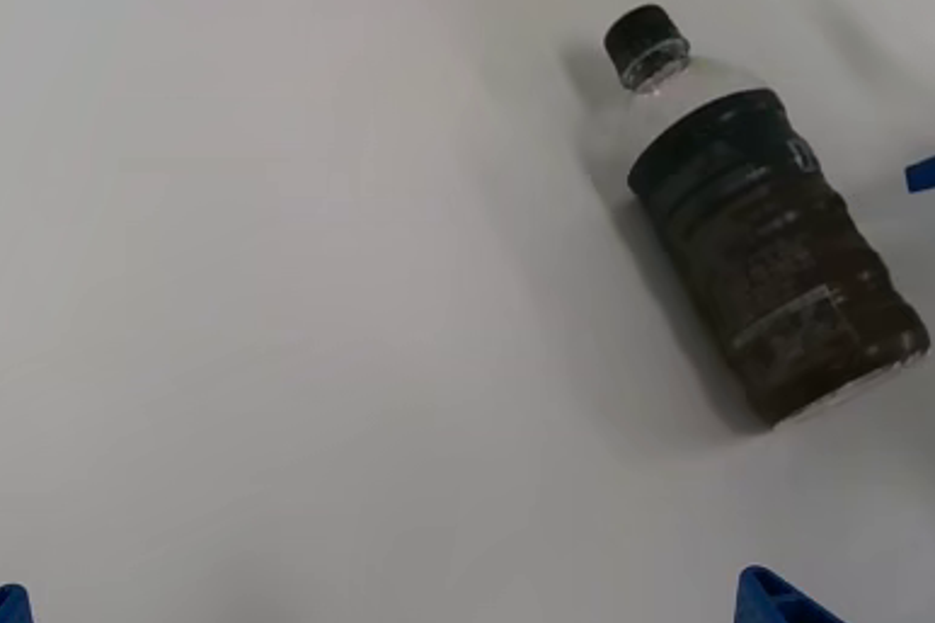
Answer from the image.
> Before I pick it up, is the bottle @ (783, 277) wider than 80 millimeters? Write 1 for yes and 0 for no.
0
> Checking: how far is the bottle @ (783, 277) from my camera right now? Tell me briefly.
Somewhere near 351 millimeters.
